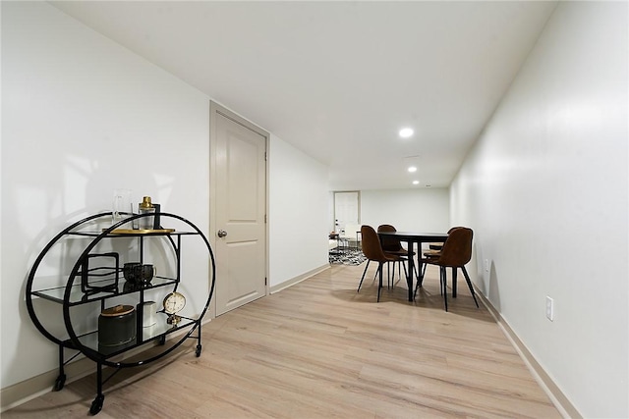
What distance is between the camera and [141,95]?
2.01m

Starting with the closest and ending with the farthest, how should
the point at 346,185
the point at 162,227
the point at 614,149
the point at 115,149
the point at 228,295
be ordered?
the point at 614,149 < the point at 115,149 < the point at 162,227 < the point at 228,295 < the point at 346,185

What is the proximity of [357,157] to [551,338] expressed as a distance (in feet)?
13.1

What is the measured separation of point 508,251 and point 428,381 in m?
1.39

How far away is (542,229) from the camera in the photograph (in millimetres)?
1657

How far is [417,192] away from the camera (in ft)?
31.9

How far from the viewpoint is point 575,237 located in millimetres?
1294

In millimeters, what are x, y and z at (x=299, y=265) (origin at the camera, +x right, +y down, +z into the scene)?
(-250, 920, 4426)

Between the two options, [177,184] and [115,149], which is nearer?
[115,149]

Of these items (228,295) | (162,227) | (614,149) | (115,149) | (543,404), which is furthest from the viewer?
(228,295)

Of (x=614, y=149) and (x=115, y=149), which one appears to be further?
(x=115, y=149)

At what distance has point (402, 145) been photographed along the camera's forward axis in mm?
4277

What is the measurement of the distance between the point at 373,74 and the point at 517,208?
1.56 m

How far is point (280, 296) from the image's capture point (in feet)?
11.5

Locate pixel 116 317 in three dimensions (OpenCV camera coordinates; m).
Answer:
(-1.13, 0.62, 1.54)

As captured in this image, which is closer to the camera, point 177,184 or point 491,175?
point 177,184

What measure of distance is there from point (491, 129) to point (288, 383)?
3228 mm

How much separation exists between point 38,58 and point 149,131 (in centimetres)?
69

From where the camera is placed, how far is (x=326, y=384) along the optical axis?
161cm

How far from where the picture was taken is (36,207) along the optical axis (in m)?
1.45

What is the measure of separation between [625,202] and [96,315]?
272cm

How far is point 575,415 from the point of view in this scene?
1252mm

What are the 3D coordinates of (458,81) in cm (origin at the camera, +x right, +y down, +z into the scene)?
(124, -110, 233)
